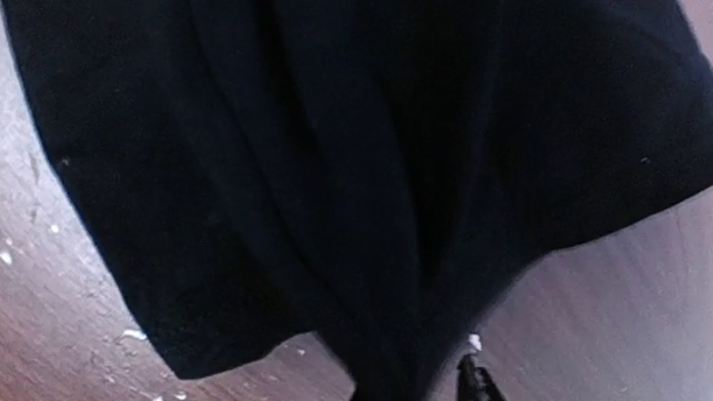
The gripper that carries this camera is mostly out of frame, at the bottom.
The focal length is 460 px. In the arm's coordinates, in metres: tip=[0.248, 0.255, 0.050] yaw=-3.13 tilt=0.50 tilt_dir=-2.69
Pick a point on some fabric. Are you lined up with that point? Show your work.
Fabric: at (351, 67)
Where the gripper would land: (370, 313)
Error right in the image ≈ -0.001 m
Error up in the image ≈ 0.067 m
Image right, in the arm's axes = (cos(yaw), sin(yaw)) = (cos(-3.13), sin(-3.13)) = (-1.000, -0.012)
Image up, in the arm's axes = (-sin(yaw), cos(yaw)) = (0.012, -1.000)
Move = error right × image right + error up × image up = -0.001 × (-1.000, -0.012) + 0.067 × (0.012, -1.000) = (0.002, -0.067) m
New position = tip + move = (0.248, 0.255) + (0.002, -0.067) = (0.250, 0.188) m
Distance to move = √(0.002² + (-0.067)²) = 0.067 m
Lined up (within 0.02 m)? 0.067 ≥ 0.02, so no
